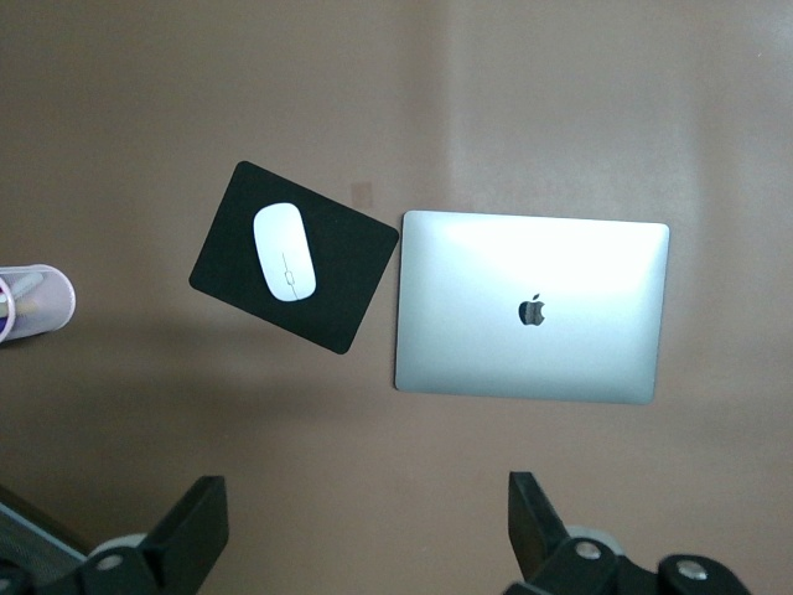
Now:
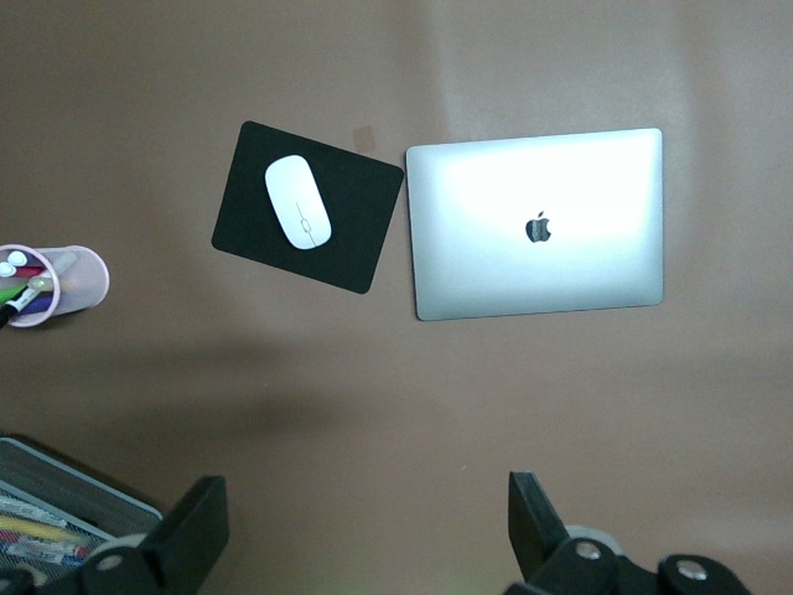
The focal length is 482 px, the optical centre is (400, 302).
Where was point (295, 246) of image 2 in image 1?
[276, 296]
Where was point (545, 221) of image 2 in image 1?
[540, 304]
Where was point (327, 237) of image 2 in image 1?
[311, 292]
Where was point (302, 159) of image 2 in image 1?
[295, 208]
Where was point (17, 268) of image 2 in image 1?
out of view
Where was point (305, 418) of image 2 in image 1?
[263, 476]
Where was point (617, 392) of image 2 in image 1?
[594, 489]
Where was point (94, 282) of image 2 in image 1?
[58, 305]
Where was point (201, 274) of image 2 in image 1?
[173, 312]
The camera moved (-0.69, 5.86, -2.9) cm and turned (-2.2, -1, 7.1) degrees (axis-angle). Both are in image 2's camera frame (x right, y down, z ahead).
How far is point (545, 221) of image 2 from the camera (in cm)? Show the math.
Match in image 1: (540, 304)
Lens distortion: small
With the camera's turn undone = (540, 304) rotated by (2.2, 1, -7.1) degrees = (547, 268)
Parallax in y = 268 - 221 = 47 px
Pixels from centre = 268 - 302 = -34 px
Depth = (focal length · move down - pixels from centre · move ahead) / parallax = (482 · 5.86 - (-34) · (-2.9)) / 47 = (2824.52 - 98.6) / 47 = 2725.92 / 47 = 58.0 cm
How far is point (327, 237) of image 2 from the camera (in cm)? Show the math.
Match in image 1: (311, 292)
Lens distortion: small
With the camera's turn undone = (311, 292) rotated by (2.2, 1, -7.1) degrees = (318, 284)
Parallax in y = 284 - 237 = 47 px
Pixels from centre = 284 - 302 = -18 px
Depth = (focal length · move down - pixels from centre · move ahead) / parallax = (482 · 5.86 - (-18) · (-2.9)) / 47 = (2824.52 - 52.2) / 47 = 2772.32 / 47 = 59.0 cm
